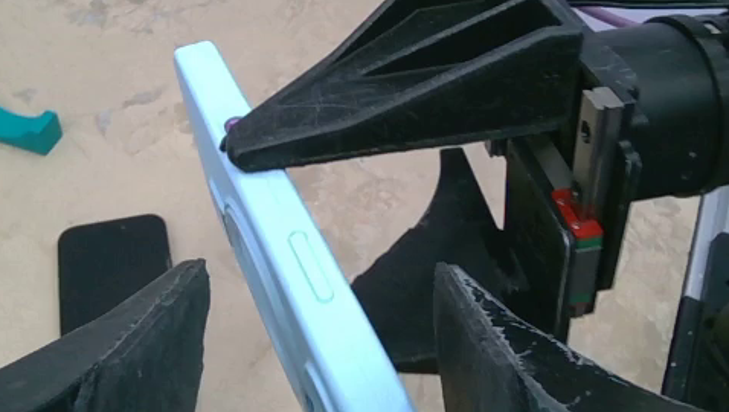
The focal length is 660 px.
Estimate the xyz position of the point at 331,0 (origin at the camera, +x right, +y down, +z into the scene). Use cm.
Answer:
(-3.4, -20.8, 65.3)

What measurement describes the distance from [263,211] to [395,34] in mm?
67

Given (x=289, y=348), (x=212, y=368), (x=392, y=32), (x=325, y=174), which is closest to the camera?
(x=289, y=348)

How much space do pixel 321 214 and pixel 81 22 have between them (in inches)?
11.99

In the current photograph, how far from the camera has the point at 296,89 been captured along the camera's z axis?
6.18 inches

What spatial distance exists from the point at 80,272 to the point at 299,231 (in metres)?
0.340

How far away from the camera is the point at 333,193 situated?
1.633 feet

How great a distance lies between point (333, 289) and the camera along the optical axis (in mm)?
123

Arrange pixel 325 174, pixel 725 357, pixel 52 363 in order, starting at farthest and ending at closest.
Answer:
pixel 325 174 → pixel 725 357 → pixel 52 363

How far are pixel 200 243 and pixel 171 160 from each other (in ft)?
0.267

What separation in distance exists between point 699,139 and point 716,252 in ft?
1.171

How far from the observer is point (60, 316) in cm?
40.8

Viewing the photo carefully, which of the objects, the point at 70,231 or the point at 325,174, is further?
the point at 325,174

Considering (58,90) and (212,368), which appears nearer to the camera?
(212,368)

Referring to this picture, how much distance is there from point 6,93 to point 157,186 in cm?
16.2

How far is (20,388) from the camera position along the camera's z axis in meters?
0.080

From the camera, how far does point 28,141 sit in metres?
0.479

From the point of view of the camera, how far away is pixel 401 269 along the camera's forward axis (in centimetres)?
22.0

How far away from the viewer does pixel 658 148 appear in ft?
0.618

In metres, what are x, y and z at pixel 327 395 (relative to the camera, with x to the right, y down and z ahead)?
(-0.007, 0.032, 0.114)

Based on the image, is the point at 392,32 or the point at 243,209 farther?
the point at 392,32

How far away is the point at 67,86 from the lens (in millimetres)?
533

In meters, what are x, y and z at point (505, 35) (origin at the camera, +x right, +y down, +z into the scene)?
(0.035, -0.042, 0.160)
